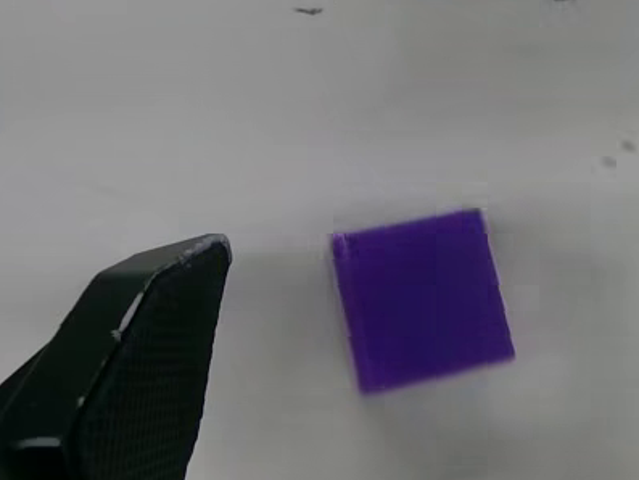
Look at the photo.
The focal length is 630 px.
Could you tell me how far apart the point at <517, 438> and the point at <342, 472> really are?
1) 1.3 in 2) 2.6 in

1

The point at <342, 472> — depth?
1) 1.9 in 2) 4.7 in 3) 1.2 in 4) 3.0 in

2

Can you tell how far the point at <346, 479> is from the camera?
1) 4.6 in 2) 9.7 in

1

